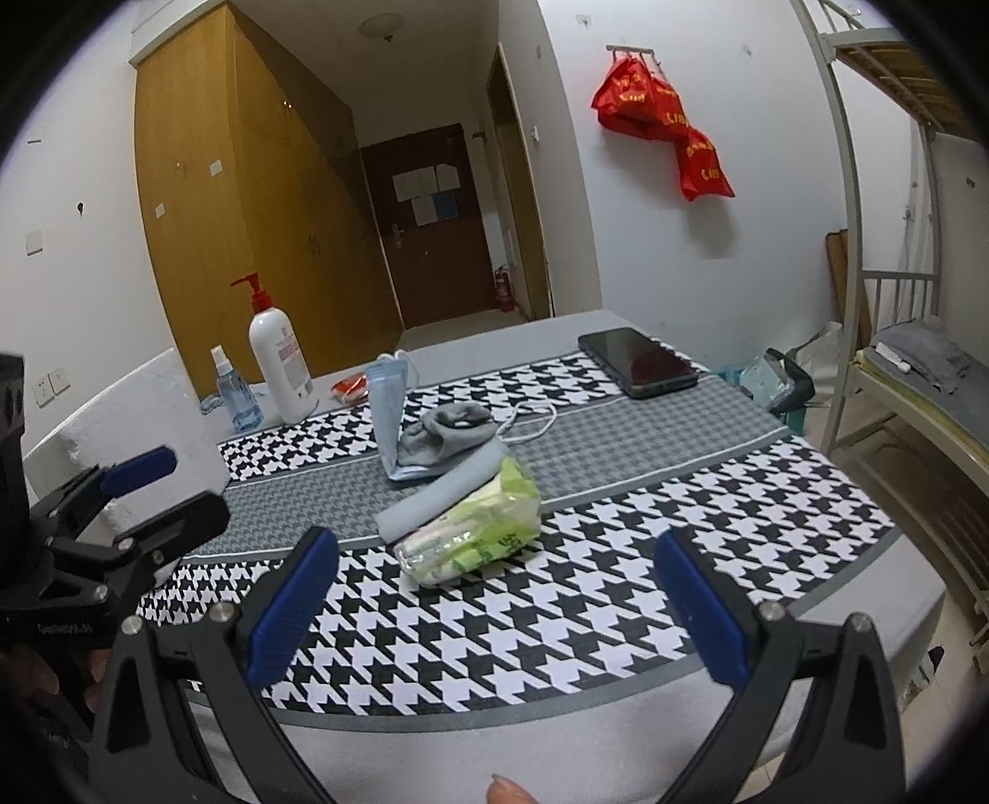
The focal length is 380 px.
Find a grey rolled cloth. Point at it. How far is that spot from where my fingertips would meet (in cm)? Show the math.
Where the fingertips would meet: at (498, 525), depth ≈ 12.9 cm
Grey rolled cloth: at (442, 492), depth ≈ 25.2 cm
Forward = object depth - fingertip depth = 25.2 - 12.9 = 12.3 cm
Right of the fingertips ≈ -3.7 cm
Down from the fingertips ≈ 1.2 cm
Straight-line distance = √(forward² + right² + down²) = √(12.3² + (-3.7)² + 1.2²) = 12.9 cm
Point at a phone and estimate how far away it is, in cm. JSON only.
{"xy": [643, 362], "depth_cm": 36.2}
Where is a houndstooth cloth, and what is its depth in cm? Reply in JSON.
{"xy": [557, 619], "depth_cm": 16.5}
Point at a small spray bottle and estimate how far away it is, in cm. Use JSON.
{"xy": [235, 396], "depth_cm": 44.6}
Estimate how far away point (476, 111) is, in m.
2.788
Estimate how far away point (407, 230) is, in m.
3.428
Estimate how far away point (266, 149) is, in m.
1.212
